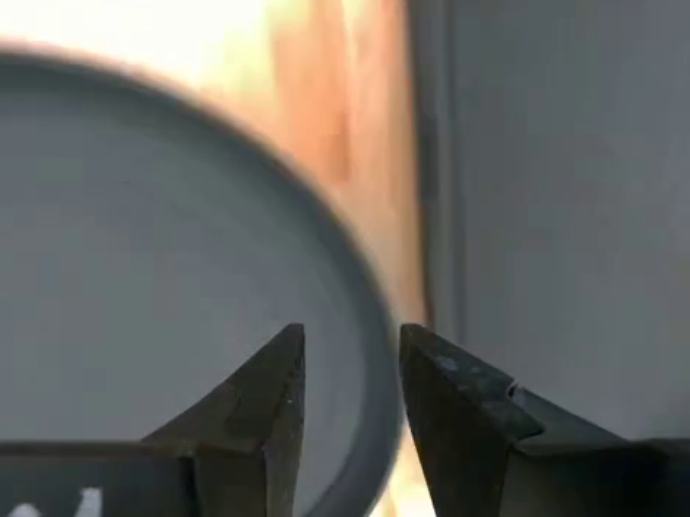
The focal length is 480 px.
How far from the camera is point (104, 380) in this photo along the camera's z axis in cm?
19.2

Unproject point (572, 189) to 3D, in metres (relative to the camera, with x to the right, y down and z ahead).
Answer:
(0.088, -0.027, 0.190)

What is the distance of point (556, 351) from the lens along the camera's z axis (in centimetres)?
21.9

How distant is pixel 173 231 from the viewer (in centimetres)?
17.4

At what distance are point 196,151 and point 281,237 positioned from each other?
44mm

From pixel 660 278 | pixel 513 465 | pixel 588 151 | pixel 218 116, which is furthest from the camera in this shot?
pixel 660 278

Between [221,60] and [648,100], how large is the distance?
0.510ft

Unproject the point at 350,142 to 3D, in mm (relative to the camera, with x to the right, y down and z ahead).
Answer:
(1, -42, 172)

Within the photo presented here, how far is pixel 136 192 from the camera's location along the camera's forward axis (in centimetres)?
16.6

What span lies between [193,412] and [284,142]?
0.122 m

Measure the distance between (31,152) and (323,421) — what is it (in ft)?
0.528

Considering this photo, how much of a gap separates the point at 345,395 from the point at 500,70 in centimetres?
14.5

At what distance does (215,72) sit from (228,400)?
12.5cm

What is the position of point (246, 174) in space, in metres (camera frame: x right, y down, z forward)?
(-0.036, -0.031, 0.170)

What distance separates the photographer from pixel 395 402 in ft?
0.709

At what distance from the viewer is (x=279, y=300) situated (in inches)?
7.51

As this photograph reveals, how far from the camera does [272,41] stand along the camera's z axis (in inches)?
6.12

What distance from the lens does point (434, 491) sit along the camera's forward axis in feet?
0.286

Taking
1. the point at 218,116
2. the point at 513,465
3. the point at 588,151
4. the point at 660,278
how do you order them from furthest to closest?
1. the point at 660,278
2. the point at 588,151
3. the point at 218,116
4. the point at 513,465

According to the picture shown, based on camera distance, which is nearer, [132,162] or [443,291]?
[132,162]

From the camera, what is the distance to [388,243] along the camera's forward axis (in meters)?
0.188

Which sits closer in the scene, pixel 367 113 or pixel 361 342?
pixel 367 113

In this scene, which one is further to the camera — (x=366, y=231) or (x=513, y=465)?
(x=366, y=231)
